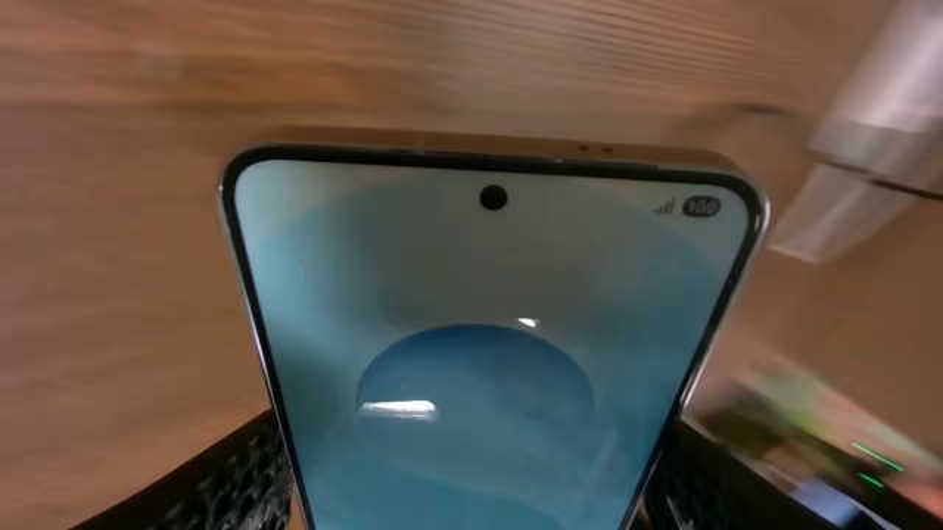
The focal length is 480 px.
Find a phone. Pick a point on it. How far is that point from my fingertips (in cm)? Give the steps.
Where the fingertips would meet: at (467, 435), depth: about 9.5 cm
Phone: at (492, 277), depth: about 7.0 cm
Ahead = object depth - fingertip depth = 7.0 - 9.5 = -2.5 cm
Right of the fingertips: about 0.4 cm
Down from the fingertips: about -3.2 cm
Total distance = sqrt(ahead^2 + right^2 + down^2) = sqrt((-2.5)^2 + 0.4^2 + (-3.2)^2) = 4.1 cm
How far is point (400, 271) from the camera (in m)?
0.069
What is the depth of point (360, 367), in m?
0.078
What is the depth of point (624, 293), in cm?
7.1
